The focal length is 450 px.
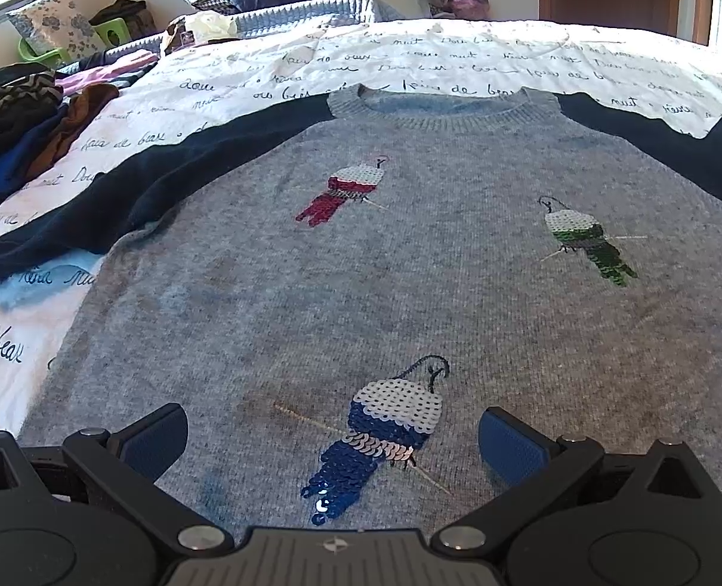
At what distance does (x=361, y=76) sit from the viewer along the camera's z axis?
0.437 m

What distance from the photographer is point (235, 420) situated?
17.4 centimetres

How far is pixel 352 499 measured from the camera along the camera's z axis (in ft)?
0.484

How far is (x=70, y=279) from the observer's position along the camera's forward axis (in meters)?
0.260

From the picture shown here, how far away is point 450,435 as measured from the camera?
0.161 m

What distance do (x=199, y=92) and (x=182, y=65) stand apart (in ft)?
0.665

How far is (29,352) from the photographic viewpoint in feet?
0.705

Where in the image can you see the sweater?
(399, 275)

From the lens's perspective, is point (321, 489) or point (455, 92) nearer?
point (321, 489)

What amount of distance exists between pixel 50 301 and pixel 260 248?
6.06 inches

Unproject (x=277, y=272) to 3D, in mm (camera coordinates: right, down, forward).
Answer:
(-45, -11, 236)

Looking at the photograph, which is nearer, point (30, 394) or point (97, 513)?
point (97, 513)

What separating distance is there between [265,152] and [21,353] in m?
0.231

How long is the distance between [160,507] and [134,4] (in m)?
2.988

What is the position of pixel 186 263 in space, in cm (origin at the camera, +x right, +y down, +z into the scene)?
(-10.2, -1.8, 24.7)

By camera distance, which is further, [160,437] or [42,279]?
[42,279]

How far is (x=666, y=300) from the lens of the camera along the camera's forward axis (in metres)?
0.189

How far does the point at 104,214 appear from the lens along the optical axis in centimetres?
28.0
